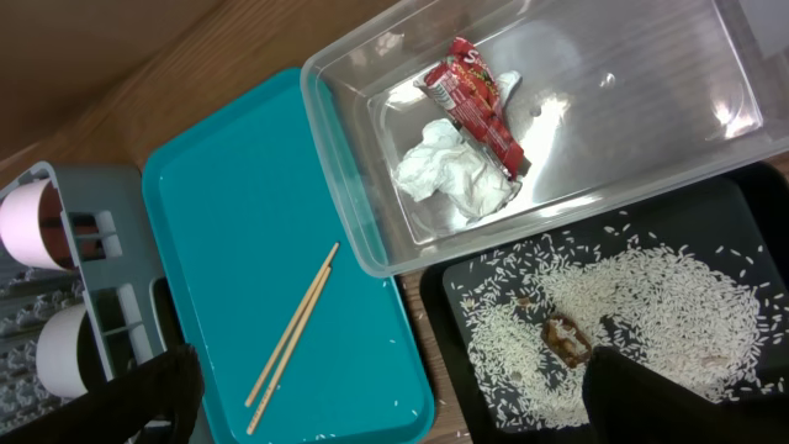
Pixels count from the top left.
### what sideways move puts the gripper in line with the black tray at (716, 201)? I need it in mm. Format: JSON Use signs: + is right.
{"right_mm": 247}

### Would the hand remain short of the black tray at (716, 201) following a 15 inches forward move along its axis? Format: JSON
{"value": false}

